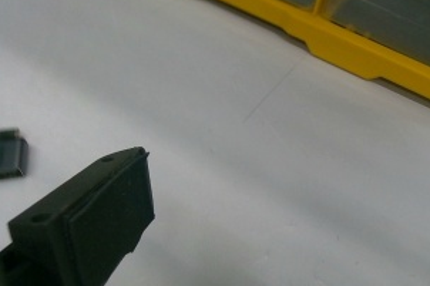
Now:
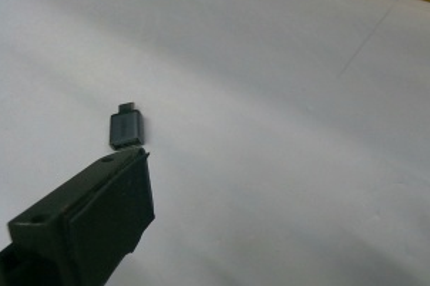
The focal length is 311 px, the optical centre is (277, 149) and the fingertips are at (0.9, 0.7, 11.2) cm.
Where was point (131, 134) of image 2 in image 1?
[10, 164]
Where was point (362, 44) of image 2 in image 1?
[268, 94]
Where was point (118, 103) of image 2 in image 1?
out of view
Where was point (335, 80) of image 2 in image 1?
[241, 124]
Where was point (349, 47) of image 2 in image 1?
[257, 95]
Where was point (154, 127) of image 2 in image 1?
[41, 157]
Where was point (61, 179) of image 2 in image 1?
out of view
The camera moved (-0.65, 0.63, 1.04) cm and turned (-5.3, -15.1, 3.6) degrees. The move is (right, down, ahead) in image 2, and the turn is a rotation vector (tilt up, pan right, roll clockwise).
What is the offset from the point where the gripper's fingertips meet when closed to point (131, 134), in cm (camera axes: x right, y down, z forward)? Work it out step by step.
Same point in image 1: (10, 164)
Lens distortion: small
With the camera's turn undone = (10, 164) rotated by (5.3, 15.1, -3.6) degrees = (129, 147)
Shift in y = 147 - 134 = 13 px
Pixels from centre = 147 - 149 = -2 px
Depth = (focal length * move down - pixels from centre * move ahead) / shift = (311 * 0.63 - (-2) * 1.04) / 13 = (195.93 - (-2.08)) / 13 = 198.01 / 13 = 15.2 cm
Right of the camera = (x - centre x) * depth / focal length = (131 - 277) * 15.2 / 311 = -7.1 cm
Down from the camera = (y - centre y) * depth / focal length = (134 - 149) * 15.2 / 311 = -0.7 cm
From the fingertips = (right, down, depth) - fingertips = (-7.1, -0.7, 15.2) - (0.9, 0.7, 11.2) = (-8.0, -1.4, 4.0) cm
Between the fingers? no
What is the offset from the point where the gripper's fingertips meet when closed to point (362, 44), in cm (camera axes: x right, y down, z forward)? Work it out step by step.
Same point in image 1: (268, 94)
Lens distortion: small
With the camera's turn undone = (268, 94) rotated by (5.3, 15.1, -3.6) degrees = (347, 60)
Shift in y = 60 - 44 = 16 px
Pixels from centre = 60 - 149 = -89 px
Depth = (focal length * move down - pixels from centre * move ahead) / shift = (311 * 0.63 - (-89) * 1.04) / 16 = (195.93 - (-92.56)) / 16 = 288.49 / 16 = 18.0 cm
Right of the camera = (x - centre x) * depth / focal length = (362 - 277) * 18.0 / 311 = 4.9 cm
Down from the camera = (y - centre y) * depth / focal length = (44 - 149) * 18.0 / 311 = -6.1 cm
From the fingertips = (right, down, depth) - fingertips = (4.9, -6.1, 18.0) - (0.9, 0.7, 11.2) = (4.0, -6.8, 6.8) cm
Between the fingers? no
